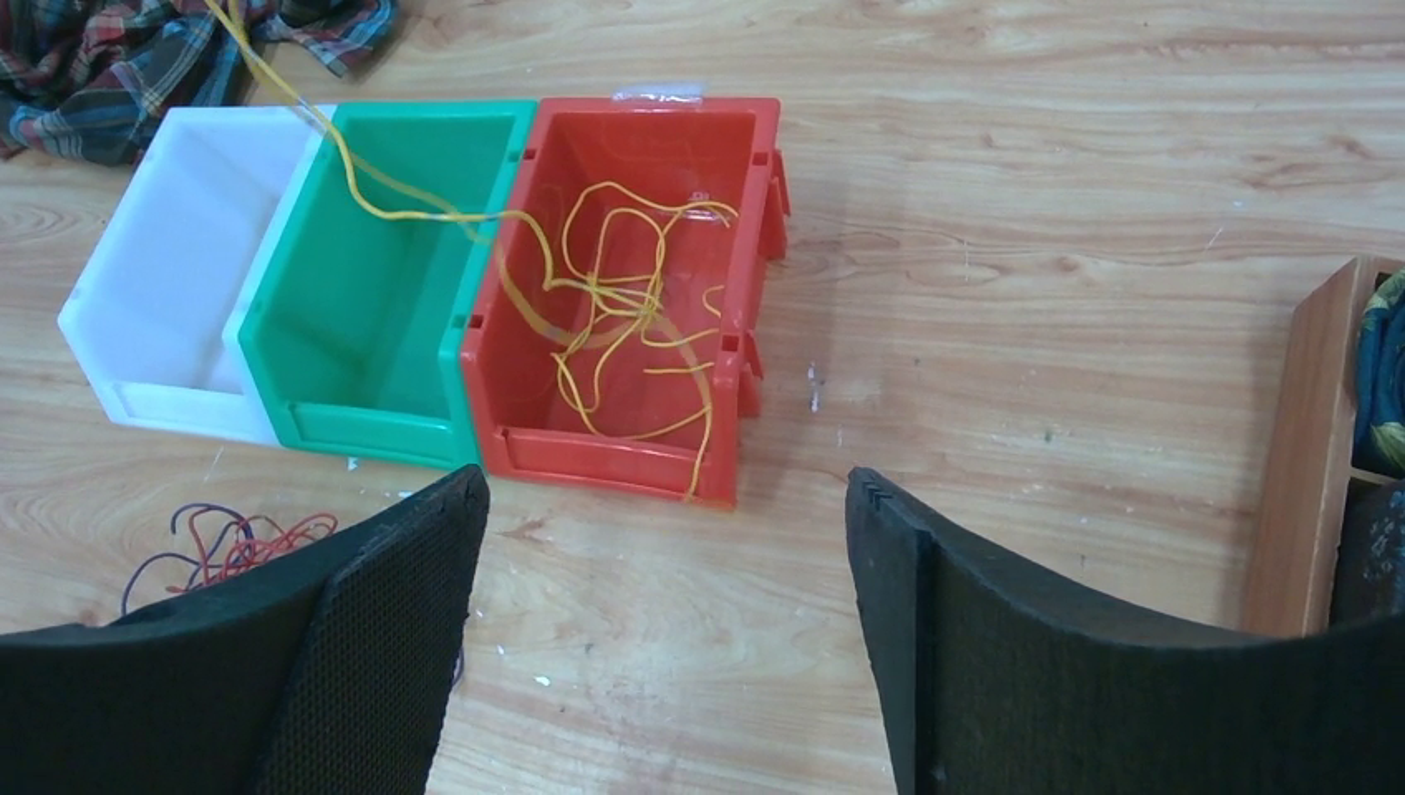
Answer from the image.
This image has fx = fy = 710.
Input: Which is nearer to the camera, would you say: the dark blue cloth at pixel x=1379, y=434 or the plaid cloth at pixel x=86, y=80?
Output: the dark blue cloth
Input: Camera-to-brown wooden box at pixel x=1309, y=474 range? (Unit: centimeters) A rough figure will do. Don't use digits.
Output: twenty-five centimetres
